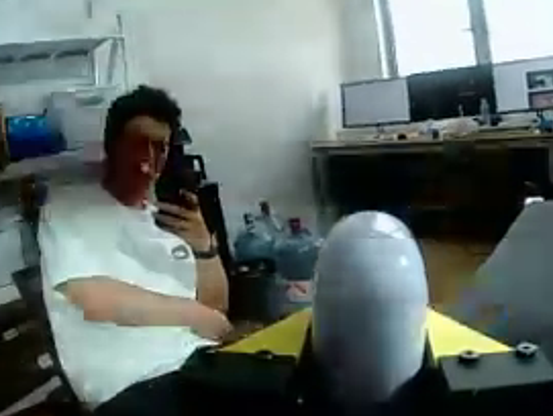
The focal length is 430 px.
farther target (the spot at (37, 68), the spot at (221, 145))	spot at (221, 145)
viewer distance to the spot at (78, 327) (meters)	0.8
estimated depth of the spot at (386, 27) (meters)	3.2
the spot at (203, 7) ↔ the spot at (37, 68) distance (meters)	1.1
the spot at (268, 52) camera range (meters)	2.8
